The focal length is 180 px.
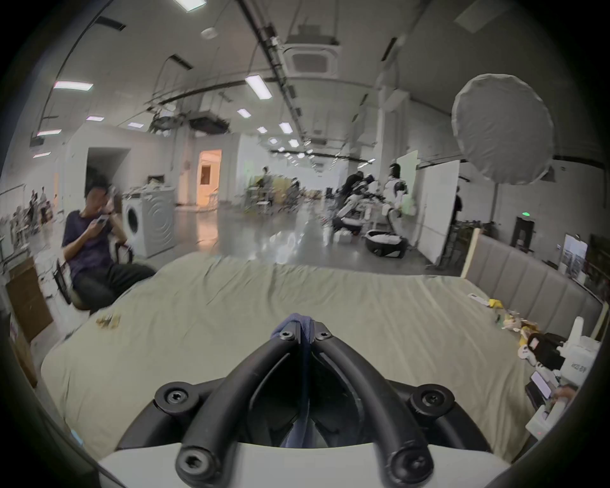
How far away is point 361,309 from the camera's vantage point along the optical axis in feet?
2.253

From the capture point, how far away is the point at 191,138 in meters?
5.525

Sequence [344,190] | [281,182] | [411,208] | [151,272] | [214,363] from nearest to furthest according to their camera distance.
[214,363]
[151,272]
[411,208]
[344,190]
[281,182]

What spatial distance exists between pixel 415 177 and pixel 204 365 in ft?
15.228

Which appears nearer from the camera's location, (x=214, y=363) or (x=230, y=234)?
(x=214, y=363)

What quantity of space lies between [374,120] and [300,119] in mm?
3132

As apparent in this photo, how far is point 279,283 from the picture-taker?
2.715ft

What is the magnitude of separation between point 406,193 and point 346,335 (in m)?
2.747

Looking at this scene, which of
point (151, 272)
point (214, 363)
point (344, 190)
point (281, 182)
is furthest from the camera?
point (281, 182)

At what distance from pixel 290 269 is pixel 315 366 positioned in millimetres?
908

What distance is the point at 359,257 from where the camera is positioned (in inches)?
109.07

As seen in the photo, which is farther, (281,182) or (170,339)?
(281,182)

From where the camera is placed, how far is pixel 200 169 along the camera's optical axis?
19.902 feet

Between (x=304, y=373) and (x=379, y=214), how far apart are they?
4098mm

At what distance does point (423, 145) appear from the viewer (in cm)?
532.8

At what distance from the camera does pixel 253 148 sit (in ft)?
22.180

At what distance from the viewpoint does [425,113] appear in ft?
15.804

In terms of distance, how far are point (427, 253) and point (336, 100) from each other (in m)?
6.450

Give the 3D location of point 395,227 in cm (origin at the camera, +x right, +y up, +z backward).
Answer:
(152.3, 29.6, -280.4)

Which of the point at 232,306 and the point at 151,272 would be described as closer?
the point at 232,306

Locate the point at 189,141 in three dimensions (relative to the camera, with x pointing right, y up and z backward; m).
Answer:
(-4.602, 4.110, -5.500)

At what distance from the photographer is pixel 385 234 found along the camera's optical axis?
2834mm

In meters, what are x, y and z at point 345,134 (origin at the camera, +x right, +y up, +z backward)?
(1.721, 4.712, -6.723)
